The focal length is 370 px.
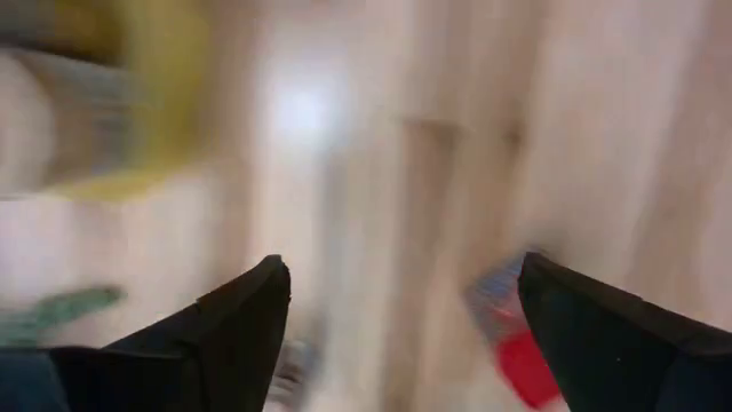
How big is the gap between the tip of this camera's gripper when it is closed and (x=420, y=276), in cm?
17.6

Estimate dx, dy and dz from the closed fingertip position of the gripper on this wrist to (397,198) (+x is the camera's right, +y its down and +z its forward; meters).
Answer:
(0.010, -0.027, 0.157)

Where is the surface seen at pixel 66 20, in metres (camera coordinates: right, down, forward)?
(-0.192, -0.120, 0.233)

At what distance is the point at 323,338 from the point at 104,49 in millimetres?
254

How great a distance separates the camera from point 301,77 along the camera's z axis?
0.812 ft

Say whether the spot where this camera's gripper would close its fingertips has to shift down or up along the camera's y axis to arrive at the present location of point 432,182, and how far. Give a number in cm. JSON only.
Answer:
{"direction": "up", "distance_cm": 3.8}

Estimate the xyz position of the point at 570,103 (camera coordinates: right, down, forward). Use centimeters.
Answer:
(13.8, -7.3, 25.3)

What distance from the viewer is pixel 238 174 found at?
10.31 inches

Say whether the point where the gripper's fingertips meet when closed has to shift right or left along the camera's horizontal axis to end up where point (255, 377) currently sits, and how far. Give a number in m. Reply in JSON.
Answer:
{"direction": "left", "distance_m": 0.035}

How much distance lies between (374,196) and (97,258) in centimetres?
21.2

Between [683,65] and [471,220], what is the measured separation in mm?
175

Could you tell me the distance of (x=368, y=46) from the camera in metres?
0.243

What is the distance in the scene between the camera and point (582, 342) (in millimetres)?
78

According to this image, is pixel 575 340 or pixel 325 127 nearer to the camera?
pixel 575 340

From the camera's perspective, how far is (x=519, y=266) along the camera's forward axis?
0.816 feet

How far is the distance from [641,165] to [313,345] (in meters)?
0.278

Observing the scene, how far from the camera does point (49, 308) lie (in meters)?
0.281

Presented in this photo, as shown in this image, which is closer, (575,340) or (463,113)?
(575,340)

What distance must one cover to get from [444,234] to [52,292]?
301mm

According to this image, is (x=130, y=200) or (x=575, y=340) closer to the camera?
(x=575, y=340)

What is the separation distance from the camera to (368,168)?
26.2 cm

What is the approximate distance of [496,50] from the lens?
24.5 centimetres

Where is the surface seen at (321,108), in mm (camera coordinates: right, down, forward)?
(-32, -69, 252)

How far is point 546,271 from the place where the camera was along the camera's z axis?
9.1 centimetres

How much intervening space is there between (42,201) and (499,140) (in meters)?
0.330
